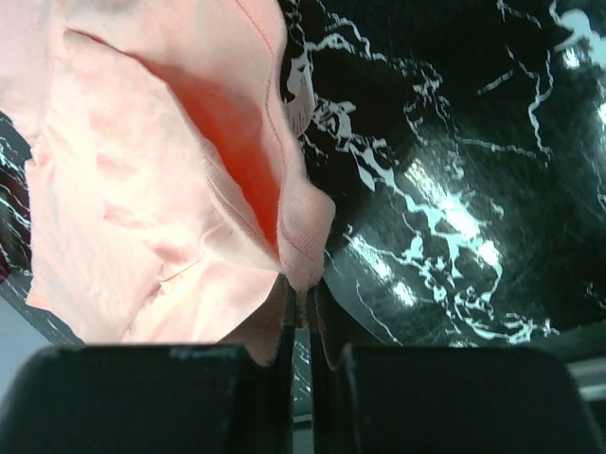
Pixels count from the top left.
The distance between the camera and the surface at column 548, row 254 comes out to 191 millimeters.
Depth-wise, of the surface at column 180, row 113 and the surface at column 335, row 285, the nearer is the surface at column 180, row 113.
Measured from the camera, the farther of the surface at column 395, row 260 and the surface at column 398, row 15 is the surface at column 395, row 260.
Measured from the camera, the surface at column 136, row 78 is 234 millimeters away.
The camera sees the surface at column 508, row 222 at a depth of 192 millimeters.
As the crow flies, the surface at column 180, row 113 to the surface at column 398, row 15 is 133 millimeters.
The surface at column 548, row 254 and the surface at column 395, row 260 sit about 84 millimeters from each other.
